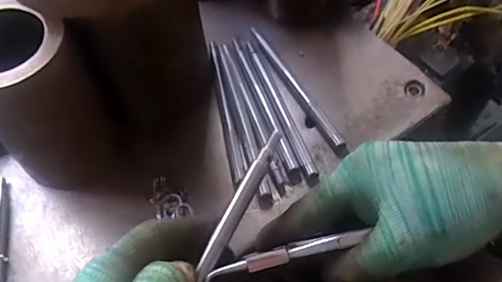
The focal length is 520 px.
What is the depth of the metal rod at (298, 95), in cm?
48.6
